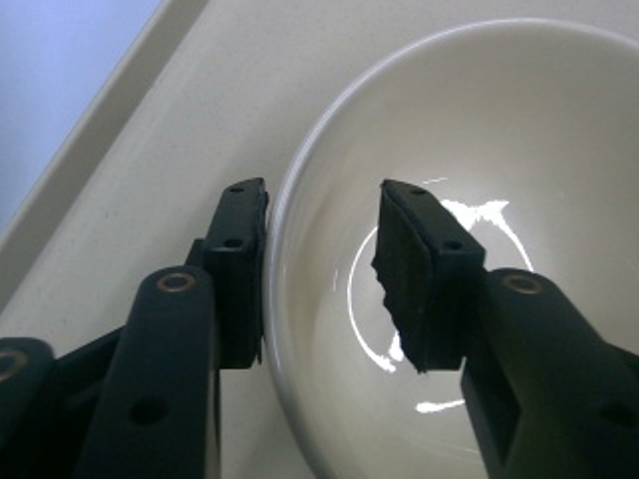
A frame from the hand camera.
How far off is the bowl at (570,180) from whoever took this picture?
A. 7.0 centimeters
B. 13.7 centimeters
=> B
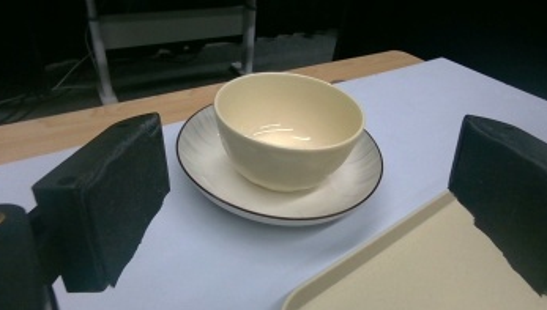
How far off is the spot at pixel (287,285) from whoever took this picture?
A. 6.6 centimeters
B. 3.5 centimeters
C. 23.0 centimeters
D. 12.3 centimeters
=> C
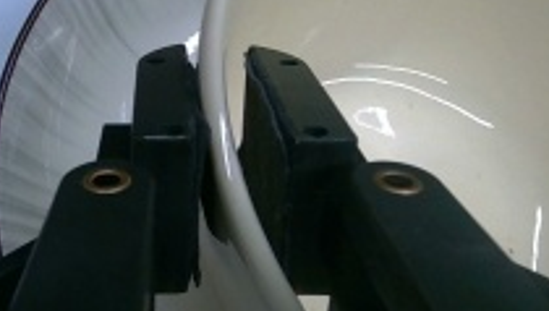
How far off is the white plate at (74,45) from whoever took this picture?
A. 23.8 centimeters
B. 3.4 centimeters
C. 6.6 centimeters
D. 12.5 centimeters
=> D
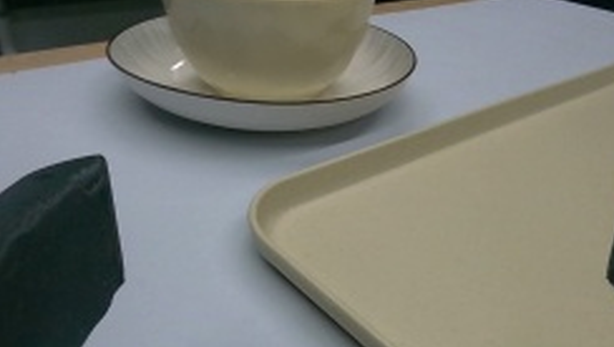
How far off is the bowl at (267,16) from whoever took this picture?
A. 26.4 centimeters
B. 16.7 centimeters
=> A
